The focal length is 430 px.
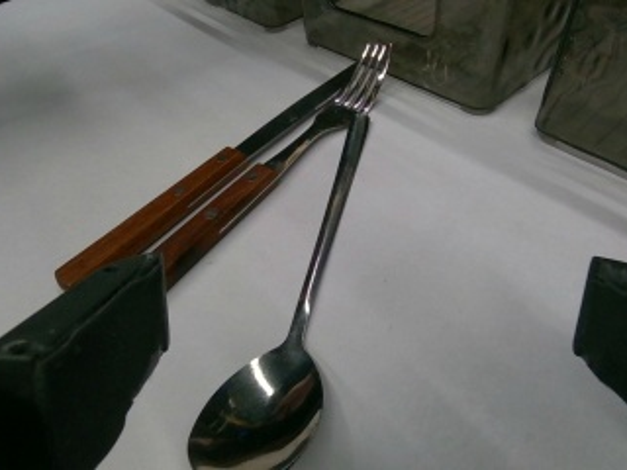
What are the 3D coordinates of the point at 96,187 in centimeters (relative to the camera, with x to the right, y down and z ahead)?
(-11.2, -2.5, 22.4)

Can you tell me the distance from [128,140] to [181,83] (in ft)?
0.20

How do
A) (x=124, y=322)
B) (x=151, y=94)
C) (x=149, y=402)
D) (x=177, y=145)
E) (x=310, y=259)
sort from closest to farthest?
(x=124, y=322)
(x=149, y=402)
(x=310, y=259)
(x=177, y=145)
(x=151, y=94)

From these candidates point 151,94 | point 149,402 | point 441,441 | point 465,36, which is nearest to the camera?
point 441,441

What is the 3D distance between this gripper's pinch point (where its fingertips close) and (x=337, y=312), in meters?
0.05

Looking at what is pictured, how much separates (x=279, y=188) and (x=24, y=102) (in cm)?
21.9

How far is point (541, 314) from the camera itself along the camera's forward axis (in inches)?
5.57

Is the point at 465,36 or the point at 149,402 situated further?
the point at 465,36

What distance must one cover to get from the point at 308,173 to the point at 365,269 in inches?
2.53

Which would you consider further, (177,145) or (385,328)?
(177,145)

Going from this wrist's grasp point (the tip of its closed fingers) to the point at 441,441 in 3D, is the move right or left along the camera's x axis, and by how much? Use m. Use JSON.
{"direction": "right", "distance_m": 0.025}

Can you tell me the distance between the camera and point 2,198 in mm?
229

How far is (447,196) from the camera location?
7.20 inches

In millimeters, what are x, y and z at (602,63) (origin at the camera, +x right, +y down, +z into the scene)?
(113, -67, 162)

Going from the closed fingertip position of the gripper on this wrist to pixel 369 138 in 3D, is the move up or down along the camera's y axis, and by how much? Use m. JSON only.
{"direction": "up", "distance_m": 0.056}

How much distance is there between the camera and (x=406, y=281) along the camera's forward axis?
15.9 centimetres

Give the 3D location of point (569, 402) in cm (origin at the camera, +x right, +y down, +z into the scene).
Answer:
(7.5, 4.9, 12.2)

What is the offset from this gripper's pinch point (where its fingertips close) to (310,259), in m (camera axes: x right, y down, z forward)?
(-0.013, 0.003, 0.060)

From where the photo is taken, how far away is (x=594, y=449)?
0.372 ft

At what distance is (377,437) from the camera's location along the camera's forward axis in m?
0.12

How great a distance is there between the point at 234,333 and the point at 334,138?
0.12 metres

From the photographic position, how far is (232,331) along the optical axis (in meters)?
0.15

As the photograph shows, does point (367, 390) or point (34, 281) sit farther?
point (34, 281)

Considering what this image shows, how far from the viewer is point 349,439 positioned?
125 mm

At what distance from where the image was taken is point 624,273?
0.07 meters

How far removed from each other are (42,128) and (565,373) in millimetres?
308

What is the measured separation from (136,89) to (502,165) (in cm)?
23.7
